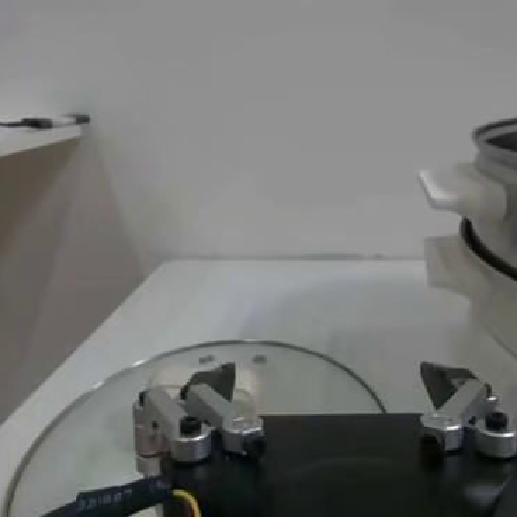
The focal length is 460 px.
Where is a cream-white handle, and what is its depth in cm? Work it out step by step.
Pixel: (458, 188)
Endpoints: (424, 191), (505, 191)
Apparent size = 505 − 424 = 81 px
True size ≈ 4.9 cm
Depth = focal length × true size / apparent size = 460 × 4.9 / 81 = 27.8 cm
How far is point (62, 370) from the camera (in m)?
0.470
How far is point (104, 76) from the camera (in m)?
0.637
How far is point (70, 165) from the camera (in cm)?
69.1
